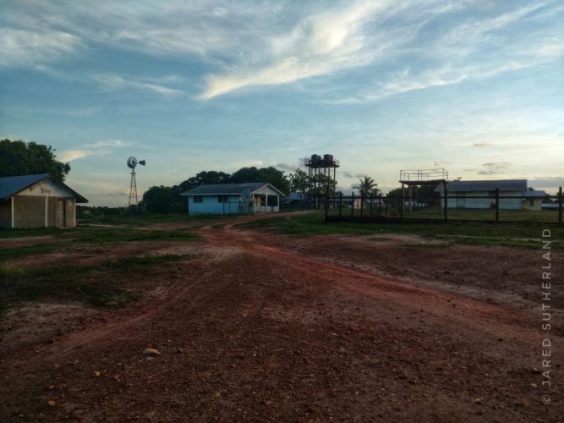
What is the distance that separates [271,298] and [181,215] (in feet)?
136

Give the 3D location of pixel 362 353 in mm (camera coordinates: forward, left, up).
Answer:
(4969, -924, -1629)

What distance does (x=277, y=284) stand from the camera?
8.66 metres

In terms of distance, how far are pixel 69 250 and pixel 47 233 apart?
9.96 metres

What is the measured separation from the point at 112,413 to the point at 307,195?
62101 millimetres

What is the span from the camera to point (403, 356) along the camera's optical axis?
486cm

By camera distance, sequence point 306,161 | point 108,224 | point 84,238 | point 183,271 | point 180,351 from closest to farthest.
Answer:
point 180,351 < point 183,271 < point 84,238 < point 108,224 < point 306,161

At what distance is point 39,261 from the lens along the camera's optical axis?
453 inches

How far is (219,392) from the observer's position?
4039 millimetres

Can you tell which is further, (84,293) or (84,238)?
(84,238)

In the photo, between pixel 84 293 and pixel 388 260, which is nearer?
pixel 84 293

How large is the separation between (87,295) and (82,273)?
2016mm

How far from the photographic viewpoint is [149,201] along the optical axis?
2648 inches

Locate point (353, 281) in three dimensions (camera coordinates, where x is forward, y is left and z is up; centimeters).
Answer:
(926, -154, -150)

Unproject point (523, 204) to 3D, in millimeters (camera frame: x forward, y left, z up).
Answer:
(49438, -27682, 823)

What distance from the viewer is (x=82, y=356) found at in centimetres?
498

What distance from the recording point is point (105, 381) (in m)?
4.28

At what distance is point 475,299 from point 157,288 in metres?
6.09

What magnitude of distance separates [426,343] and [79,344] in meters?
4.31

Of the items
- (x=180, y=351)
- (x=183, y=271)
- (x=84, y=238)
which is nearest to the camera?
(x=180, y=351)

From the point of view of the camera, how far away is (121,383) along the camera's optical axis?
424 cm

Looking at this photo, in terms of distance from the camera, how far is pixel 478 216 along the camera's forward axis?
29078 millimetres

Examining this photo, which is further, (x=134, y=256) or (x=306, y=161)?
(x=306, y=161)
